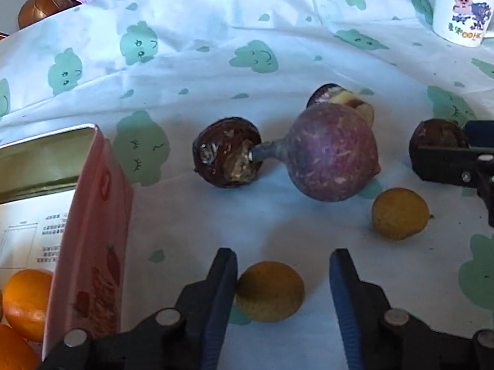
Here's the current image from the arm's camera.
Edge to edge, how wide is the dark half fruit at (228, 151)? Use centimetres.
About 2.9 centimetres
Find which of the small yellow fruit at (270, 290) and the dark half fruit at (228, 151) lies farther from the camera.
The dark half fruit
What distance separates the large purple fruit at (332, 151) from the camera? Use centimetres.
About 13.6 centimetres
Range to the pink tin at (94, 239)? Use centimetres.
About 11.4 centimetres
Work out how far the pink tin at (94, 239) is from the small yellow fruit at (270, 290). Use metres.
About 0.077 metres
